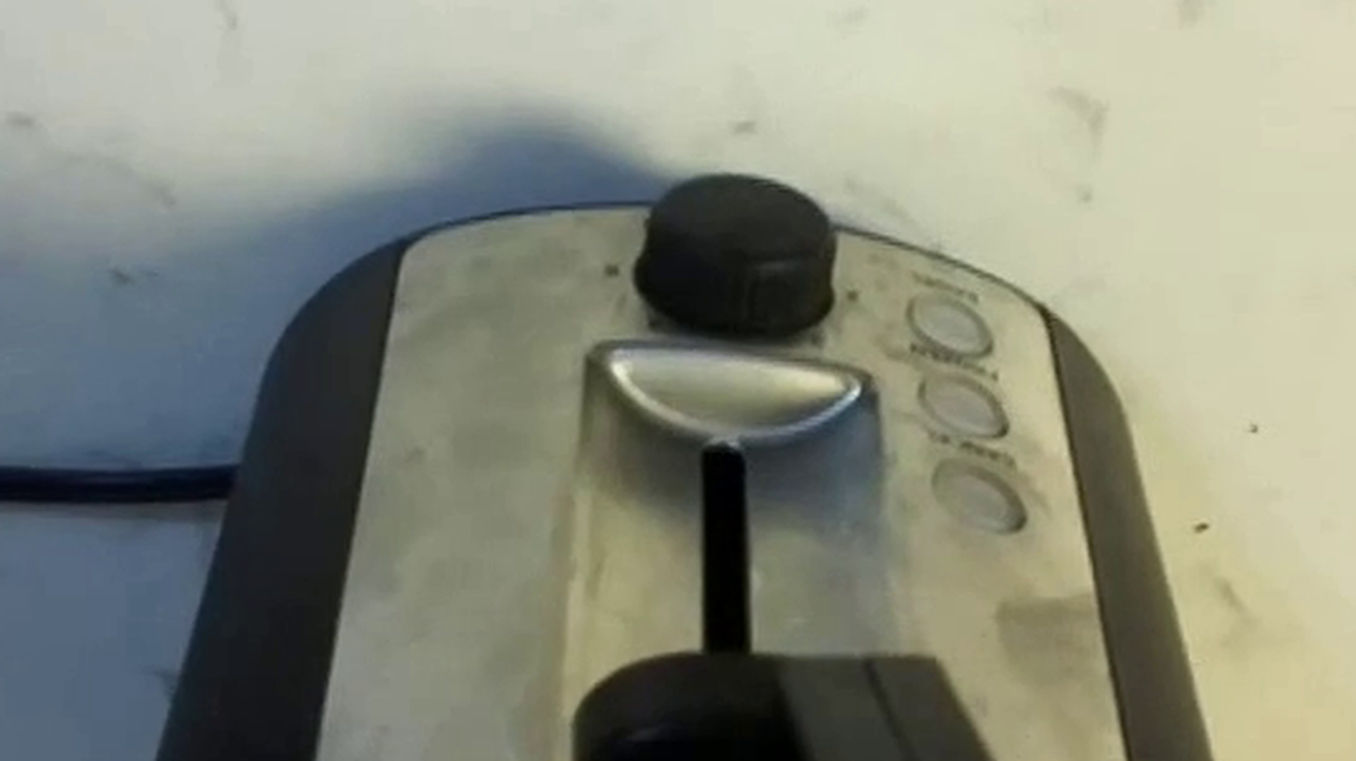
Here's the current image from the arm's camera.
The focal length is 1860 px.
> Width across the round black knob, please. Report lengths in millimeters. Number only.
27
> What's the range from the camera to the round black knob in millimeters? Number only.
259
